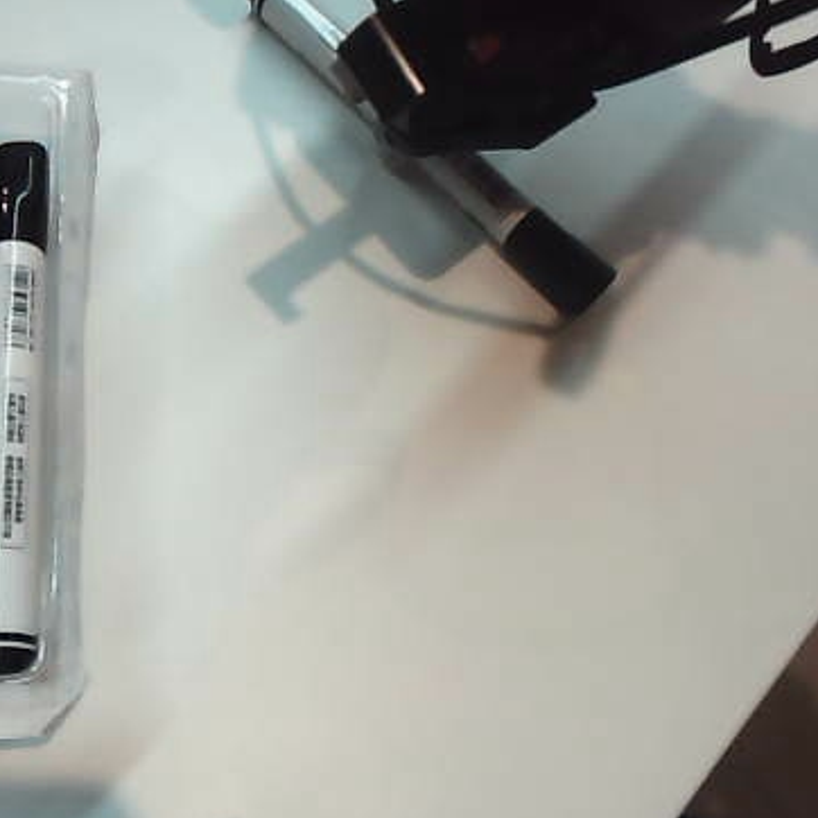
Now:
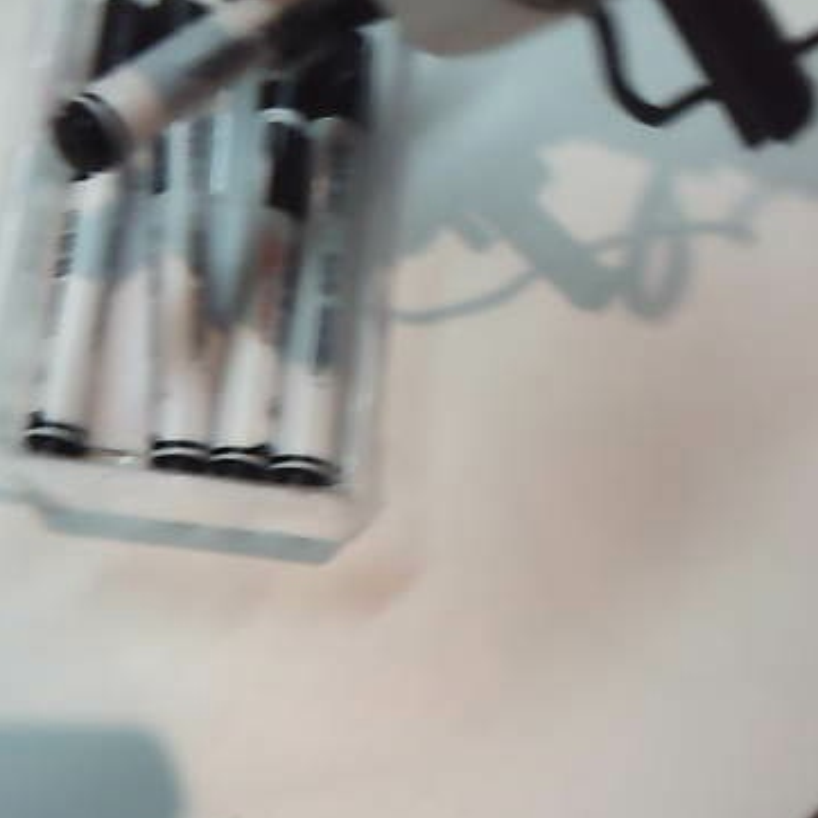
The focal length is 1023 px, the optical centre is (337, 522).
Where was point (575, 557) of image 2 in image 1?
[327, 687]
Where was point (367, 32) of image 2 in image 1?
[41, 143]
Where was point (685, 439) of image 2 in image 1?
[432, 539]
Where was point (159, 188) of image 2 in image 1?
out of view
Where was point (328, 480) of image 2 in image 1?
[29, 656]
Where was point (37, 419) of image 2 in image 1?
out of view
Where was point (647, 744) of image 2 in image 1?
out of view
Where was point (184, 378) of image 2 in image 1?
out of view
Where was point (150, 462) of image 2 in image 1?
out of view
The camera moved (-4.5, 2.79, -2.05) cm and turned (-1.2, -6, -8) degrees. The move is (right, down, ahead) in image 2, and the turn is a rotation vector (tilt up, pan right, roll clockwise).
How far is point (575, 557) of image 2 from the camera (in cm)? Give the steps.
Match in image 1: (327, 687)
Lens distortion: small
With the camera's turn undone = (327, 687) rotated by (1.2, 6, 8) degrees = (412, 670)
Disparity in x = 412 − 575 = -163 px
Pixels from centre = 412 − 337 = 75 px
Depth = (focal length × move right − pixels from centre × move ahead) / disparity = (1023 × (-4.5) − 75 × (-2.05)) / (-163) = (-4603.5 − (-153.75)) / (-163) = -4449.75 / (-163) = 27.3 cm
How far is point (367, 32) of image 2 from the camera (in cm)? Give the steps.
Match in image 1: (41, 143)
Lens distortion: small
With the camera's turn undone = (41, 143) rotated by (1.2, 6, 8) degrees = (208, 97)
Disparity in x = 208 − 367 = -159 px
Pixels from centre = 208 − 337 = -129 px
Depth = (focal length × move right − pixels from centre × move ahead) / disparity = (1023 × (-4.5) − (-129) × (-2.05)) / (-159) = (-4603.5 − 264.45) / (-159) = -4867.95 / (-159) = 30.6 cm
